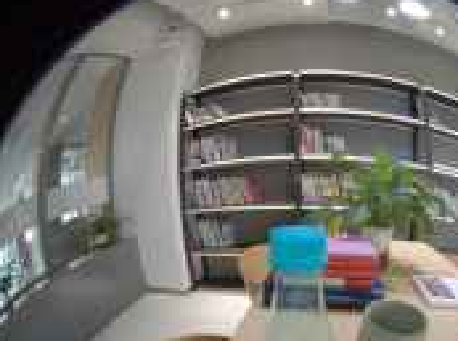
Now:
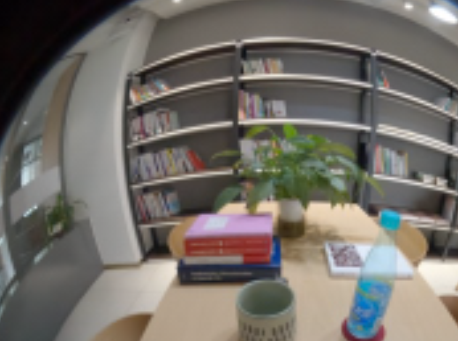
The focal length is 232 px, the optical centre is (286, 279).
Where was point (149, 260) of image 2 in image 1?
[198, 289]
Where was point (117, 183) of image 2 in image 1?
[171, 205]
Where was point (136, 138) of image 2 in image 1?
[192, 162]
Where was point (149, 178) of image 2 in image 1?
[206, 205]
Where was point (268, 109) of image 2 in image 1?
[329, 145]
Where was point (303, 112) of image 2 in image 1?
[361, 149]
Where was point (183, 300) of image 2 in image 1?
[272, 323]
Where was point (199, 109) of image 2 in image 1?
[259, 140]
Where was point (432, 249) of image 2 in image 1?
out of view
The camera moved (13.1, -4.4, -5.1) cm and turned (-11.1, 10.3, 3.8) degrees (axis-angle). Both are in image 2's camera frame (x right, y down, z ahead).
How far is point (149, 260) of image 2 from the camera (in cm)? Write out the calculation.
Match in image 1: (198, 289)
Lens distortion: too large to triangulate
Depth by eye ≈ 213.9 cm
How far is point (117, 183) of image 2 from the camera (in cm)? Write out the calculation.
Match in image 1: (171, 205)
Lens distortion: too large to triangulate
Depth by eye ≈ 155.0 cm
